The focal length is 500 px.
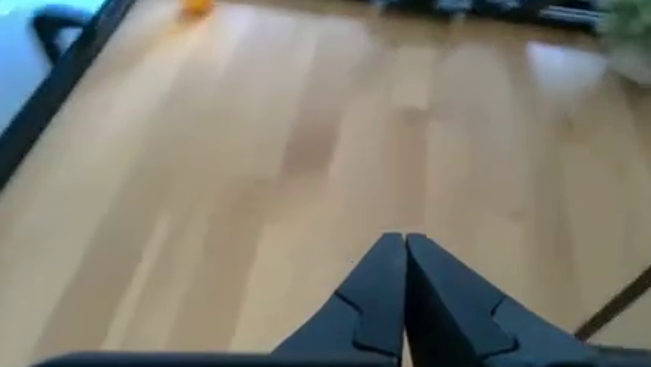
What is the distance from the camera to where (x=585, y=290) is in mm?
421

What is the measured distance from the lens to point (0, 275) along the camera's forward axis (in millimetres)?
421

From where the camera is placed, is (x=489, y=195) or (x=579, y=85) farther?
(x=579, y=85)

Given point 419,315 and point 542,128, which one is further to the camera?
point 542,128

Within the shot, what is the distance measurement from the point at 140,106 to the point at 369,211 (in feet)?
0.901

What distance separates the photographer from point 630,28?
1.785ft

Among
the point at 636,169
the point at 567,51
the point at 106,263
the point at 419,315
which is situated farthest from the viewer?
the point at 567,51

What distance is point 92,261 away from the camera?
1.412ft

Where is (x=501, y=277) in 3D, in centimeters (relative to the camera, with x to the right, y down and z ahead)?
(15.4, 8.2, 42.8)

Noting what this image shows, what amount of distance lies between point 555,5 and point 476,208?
0.356 meters

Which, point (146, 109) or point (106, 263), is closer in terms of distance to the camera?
point (106, 263)

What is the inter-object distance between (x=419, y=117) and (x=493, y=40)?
0.189 meters

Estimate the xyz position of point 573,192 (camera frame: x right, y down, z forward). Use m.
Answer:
(0.251, 0.009, 0.486)

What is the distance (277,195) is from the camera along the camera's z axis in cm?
47.7

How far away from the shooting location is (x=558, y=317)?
40.5cm

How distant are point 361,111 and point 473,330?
496mm

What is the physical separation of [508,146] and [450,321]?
19.41 inches

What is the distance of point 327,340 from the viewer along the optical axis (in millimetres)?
63

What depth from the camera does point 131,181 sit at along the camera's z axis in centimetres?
48.3

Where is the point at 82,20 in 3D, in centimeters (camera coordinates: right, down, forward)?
(-28.9, -19.4, 60.4)

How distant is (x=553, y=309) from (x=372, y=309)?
39.7cm

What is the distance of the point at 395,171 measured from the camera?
49.8 cm

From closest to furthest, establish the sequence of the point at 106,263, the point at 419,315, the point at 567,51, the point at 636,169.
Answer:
the point at 419,315 < the point at 106,263 < the point at 636,169 < the point at 567,51
